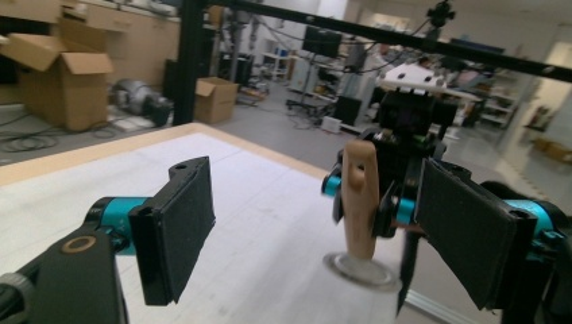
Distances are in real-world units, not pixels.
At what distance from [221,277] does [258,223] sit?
0.391 feet

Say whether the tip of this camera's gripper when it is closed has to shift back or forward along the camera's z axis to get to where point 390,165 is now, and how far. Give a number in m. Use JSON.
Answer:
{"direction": "forward", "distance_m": 0.136}

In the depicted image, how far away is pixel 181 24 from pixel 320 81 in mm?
3118

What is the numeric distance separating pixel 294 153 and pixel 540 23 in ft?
13.667

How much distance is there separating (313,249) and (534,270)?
0.359 metres

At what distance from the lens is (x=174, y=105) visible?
1.454m

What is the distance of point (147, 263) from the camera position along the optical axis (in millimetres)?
69

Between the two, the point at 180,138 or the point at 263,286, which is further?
the point at 180,138

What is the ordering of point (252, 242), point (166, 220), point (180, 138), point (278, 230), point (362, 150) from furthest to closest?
point (180, 138), point (278, 230), point (252, 242), point (362, 150), point (166, 220)

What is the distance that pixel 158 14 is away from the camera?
9.521ft

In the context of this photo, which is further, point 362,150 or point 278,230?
point 278,230

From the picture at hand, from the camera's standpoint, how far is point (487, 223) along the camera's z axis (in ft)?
0.230

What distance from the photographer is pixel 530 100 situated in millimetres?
4198

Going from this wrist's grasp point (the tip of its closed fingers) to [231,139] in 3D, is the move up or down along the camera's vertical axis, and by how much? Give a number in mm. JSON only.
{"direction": "up", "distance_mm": 64}

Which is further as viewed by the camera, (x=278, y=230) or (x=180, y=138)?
(x=180, y=138)

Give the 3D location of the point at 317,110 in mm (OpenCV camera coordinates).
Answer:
(403, -662, 3745)

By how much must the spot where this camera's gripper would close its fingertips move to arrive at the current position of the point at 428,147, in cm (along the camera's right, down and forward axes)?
(11.0, -1.9, 13.3)

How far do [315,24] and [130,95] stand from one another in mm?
1805

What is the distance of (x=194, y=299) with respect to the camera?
0.294 m

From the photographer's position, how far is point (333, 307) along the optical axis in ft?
1.064

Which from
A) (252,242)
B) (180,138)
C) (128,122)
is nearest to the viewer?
(252,242)

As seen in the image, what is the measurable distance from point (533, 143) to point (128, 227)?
5491 millimetres

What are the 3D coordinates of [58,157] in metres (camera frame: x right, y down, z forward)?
(-0.374, -0.008, 0.478)

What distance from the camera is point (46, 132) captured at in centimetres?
187.5

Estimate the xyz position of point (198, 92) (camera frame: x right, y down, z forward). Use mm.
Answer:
(-766, -610, 2571)

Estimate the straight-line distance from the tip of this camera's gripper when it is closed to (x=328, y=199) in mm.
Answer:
454

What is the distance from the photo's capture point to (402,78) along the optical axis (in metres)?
0.247
